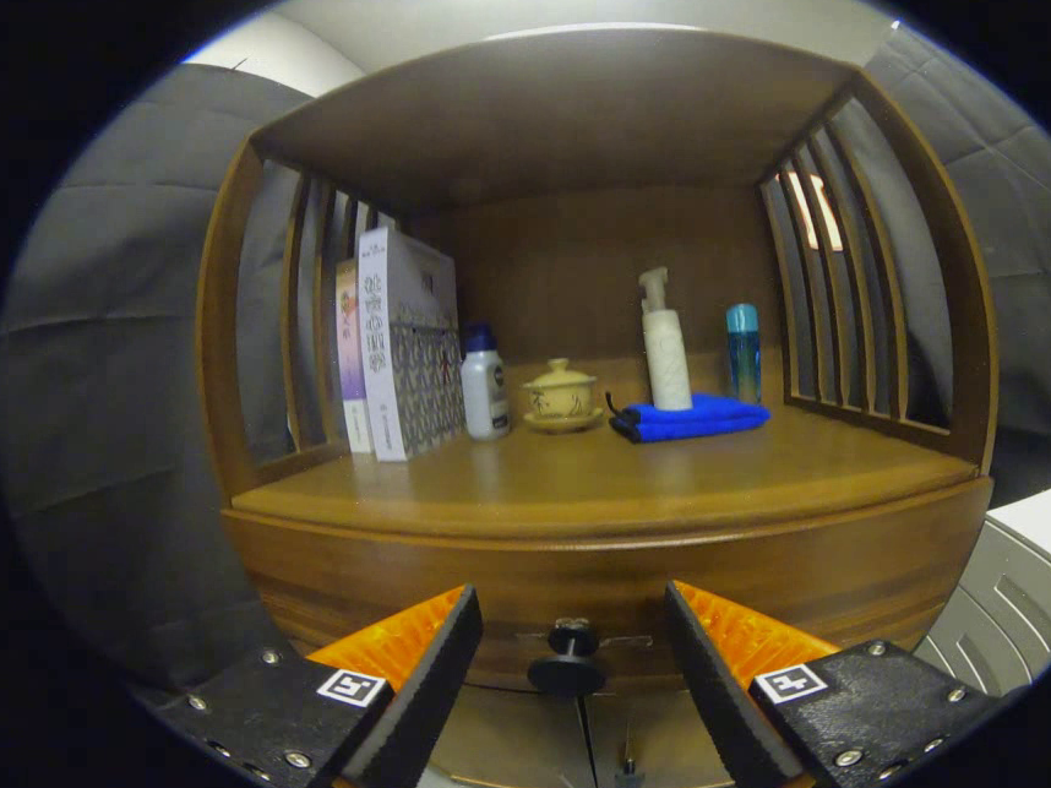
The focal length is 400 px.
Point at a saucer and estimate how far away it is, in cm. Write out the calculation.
Location: (565, 427)
Endpoints: (527, 424), (596, 418)
Size in the image = sqrt((596 - 527)^2 + (424 - 418)^2) = 69 px
Real size: about 7.1 cm
Depth = focal length * real size / size in the image = 400 * 7.1 / 69 = 41.2 cm
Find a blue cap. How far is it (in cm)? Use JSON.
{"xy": [479, 340], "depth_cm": 39.7}
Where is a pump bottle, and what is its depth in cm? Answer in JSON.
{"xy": [665, 343], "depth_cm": 42.1}
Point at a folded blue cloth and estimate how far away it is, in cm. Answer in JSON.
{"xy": [692, 418], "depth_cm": 35.1}
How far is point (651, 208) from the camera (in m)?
0.470
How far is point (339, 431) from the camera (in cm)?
37.8
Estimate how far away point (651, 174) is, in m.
0.425
